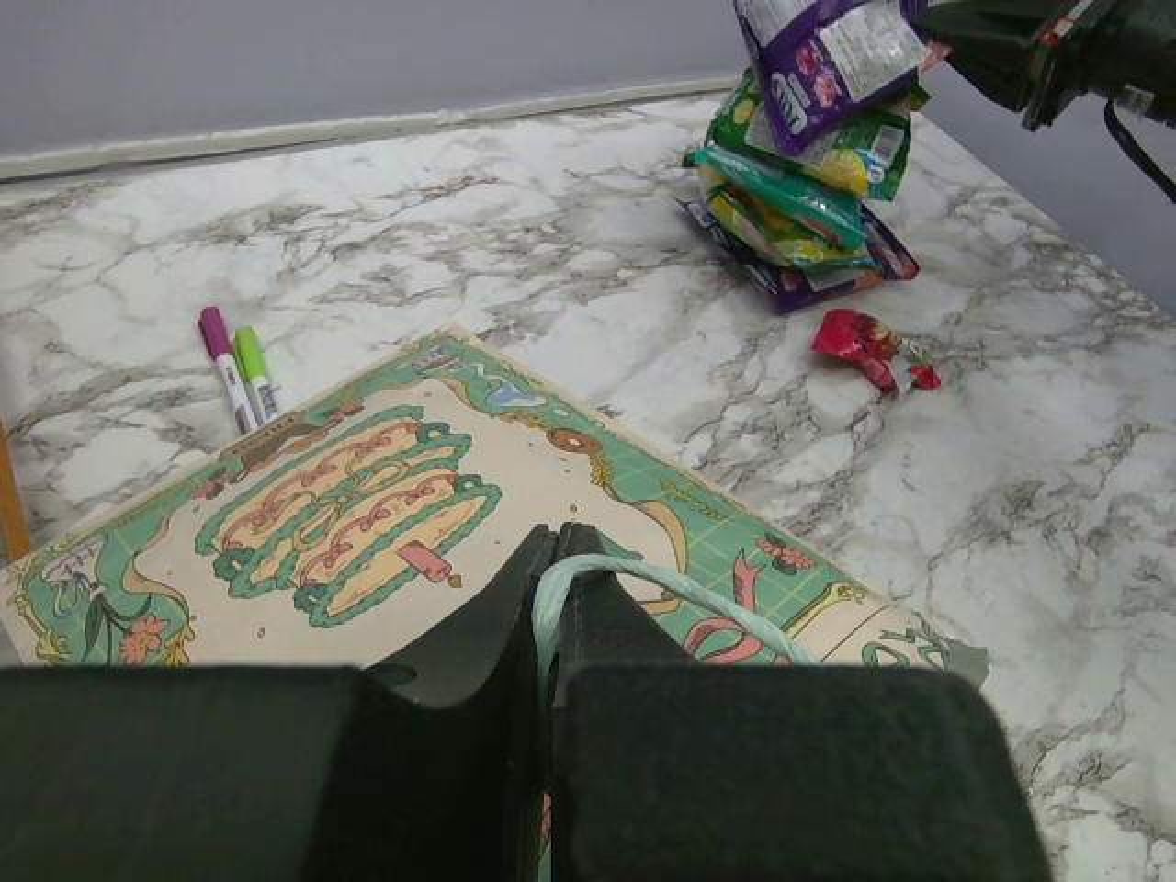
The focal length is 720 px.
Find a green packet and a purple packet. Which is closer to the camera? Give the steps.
Green packet: pixel (831, 212), depth: about 50.9 cm
Purple packet: pixel (827, 56), depth: about 45.1 cm
Compare the depths: 45.1 < 50.9
Answer: purple packet
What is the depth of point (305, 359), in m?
0.452
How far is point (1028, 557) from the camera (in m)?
0.466
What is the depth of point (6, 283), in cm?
44.5
